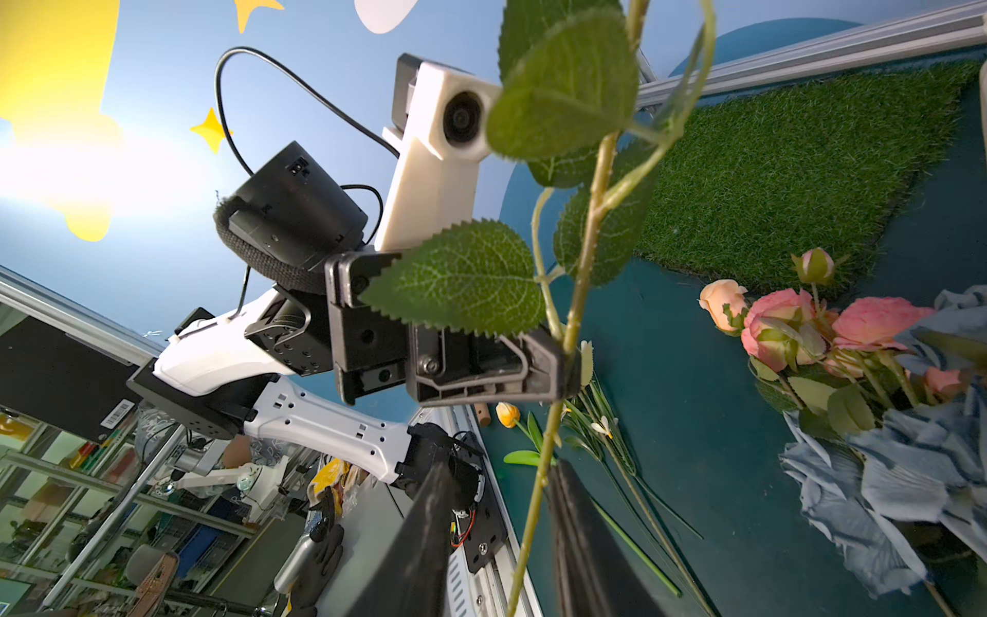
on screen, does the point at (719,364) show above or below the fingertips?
The point at (719,364) appears above the fingertips in the image.
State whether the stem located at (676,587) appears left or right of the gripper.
Should be right.
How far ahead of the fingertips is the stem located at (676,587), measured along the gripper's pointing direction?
105 mm.
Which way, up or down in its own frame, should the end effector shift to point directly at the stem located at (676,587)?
The gripper should go down.
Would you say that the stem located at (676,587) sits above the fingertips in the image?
No.
